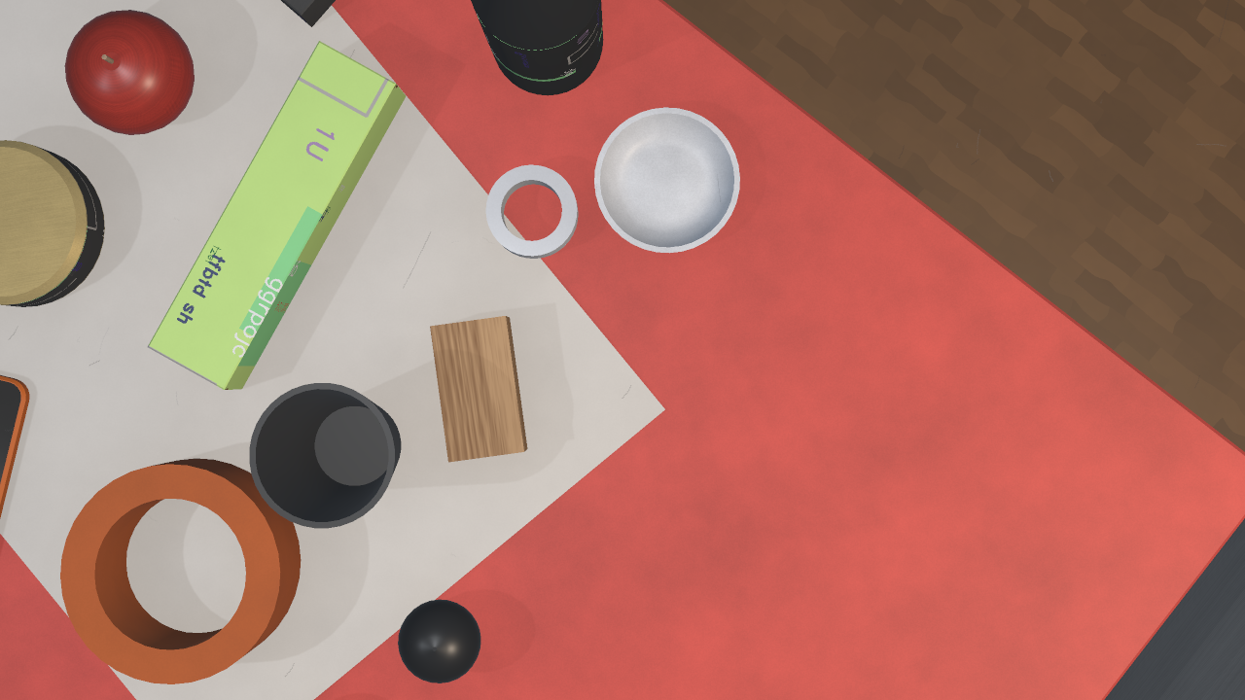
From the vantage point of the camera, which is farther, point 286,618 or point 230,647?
point 286,618

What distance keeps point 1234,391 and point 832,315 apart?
3.162ft

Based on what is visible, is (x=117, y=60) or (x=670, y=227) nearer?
(x=117, y=60)

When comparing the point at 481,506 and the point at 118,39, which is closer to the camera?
the point at 118,39

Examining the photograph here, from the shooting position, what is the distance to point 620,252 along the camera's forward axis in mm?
804

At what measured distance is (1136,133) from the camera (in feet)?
5.26

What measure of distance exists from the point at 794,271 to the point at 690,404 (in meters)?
0.09

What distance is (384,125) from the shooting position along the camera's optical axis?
2.598ft

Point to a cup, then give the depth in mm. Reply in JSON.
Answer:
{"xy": [323, 455], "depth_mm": 797}

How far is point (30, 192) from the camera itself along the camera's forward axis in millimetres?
768

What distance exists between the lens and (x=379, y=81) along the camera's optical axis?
766mm

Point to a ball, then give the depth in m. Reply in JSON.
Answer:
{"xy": [439, 641], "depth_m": 0.758}

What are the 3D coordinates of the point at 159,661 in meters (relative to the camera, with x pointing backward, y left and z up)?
(-0.752, 0.233, -0.156)

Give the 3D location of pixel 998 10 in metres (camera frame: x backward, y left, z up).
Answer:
(-1.604, -0.402, 0.364)

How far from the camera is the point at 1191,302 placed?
63.00 inches

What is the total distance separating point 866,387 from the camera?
0.80 metres

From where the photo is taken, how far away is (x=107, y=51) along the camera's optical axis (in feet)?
2.44

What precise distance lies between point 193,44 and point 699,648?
42.3 centimetres

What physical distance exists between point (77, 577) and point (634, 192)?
0.35m
